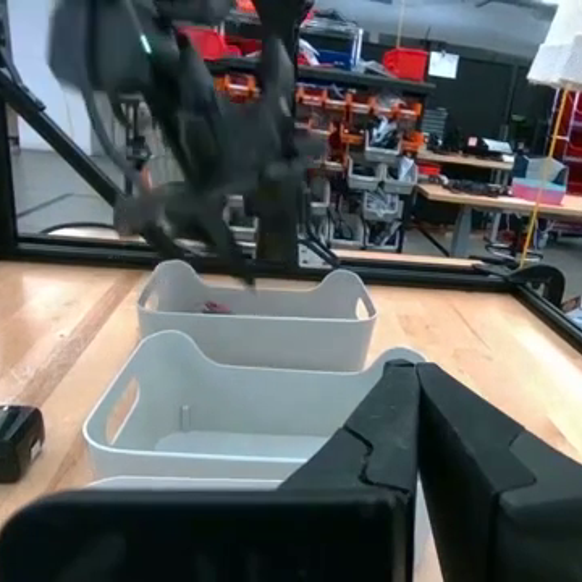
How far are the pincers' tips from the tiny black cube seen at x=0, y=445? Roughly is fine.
30 centimeters
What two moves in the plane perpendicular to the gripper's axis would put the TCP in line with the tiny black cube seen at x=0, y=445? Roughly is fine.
22 centimeters to the left / 13 centimeters down
